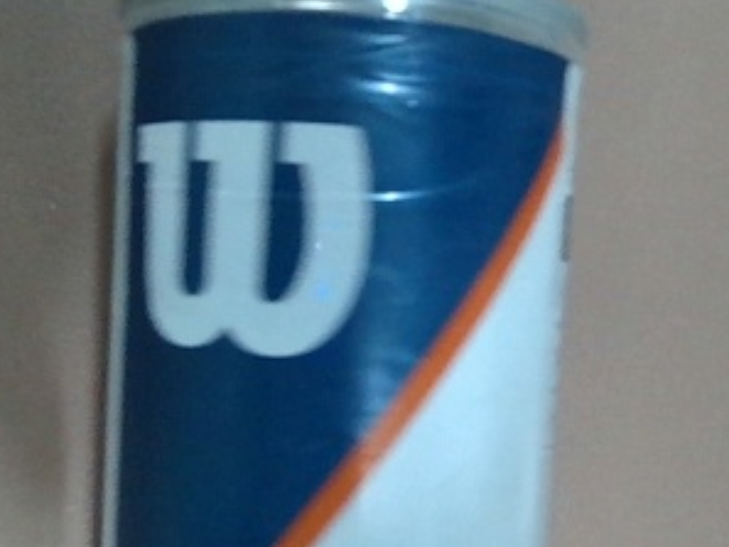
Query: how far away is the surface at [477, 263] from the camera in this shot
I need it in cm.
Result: 12.5 cm
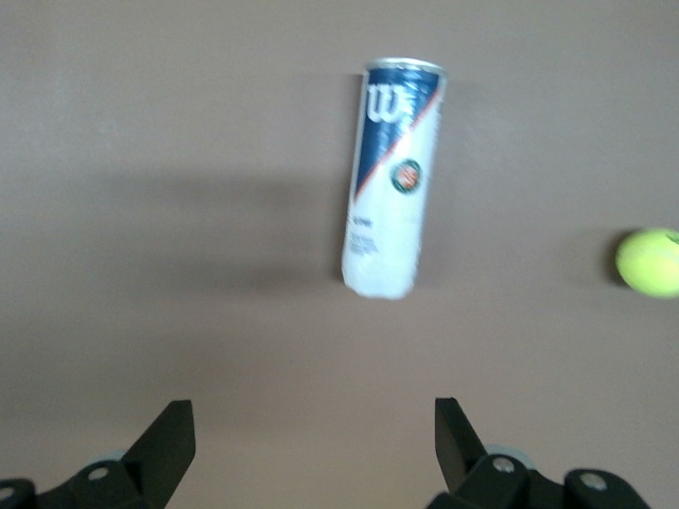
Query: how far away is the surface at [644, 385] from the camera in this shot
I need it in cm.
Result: 47.5 cm
